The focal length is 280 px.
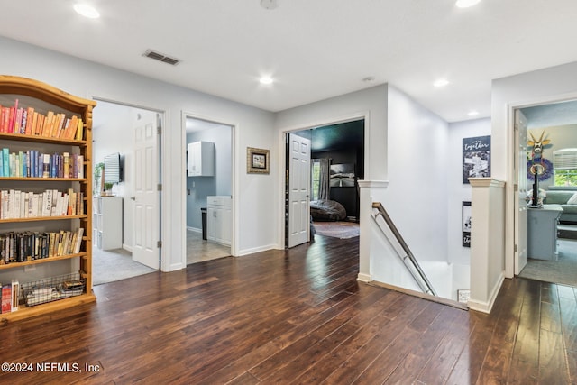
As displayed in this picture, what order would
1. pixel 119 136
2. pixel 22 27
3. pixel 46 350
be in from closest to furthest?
pixel 46 350
pixel 22 27
pixel 119 136

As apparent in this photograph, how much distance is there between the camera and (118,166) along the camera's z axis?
525 cm

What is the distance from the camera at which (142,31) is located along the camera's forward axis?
2455 mm

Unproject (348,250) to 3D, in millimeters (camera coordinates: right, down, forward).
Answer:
(1071, 1031, 4961)

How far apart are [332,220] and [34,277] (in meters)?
7.67

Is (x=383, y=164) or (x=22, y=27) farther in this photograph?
(x=383, y=164)

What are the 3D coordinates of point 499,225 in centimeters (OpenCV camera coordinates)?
(235, 37, 310)

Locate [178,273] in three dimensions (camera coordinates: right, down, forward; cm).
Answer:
(-141, 105, 359)

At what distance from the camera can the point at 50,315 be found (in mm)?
2406

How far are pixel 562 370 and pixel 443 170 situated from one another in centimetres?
452

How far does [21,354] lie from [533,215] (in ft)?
19.6

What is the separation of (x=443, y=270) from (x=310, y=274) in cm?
344

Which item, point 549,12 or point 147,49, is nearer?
point 549,12

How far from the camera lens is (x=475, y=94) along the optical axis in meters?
4.12

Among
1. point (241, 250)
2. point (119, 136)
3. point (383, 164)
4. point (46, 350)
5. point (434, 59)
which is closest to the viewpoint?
point (46, 350)

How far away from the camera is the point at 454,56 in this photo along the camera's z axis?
9.57 ft

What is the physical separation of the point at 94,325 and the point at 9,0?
254cm

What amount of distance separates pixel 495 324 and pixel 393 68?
8.94 ft

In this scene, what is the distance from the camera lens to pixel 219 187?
6219 mm

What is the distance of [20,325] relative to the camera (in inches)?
87.4

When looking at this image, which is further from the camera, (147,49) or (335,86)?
(335,86)

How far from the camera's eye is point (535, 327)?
2227 mm

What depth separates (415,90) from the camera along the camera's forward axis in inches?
156
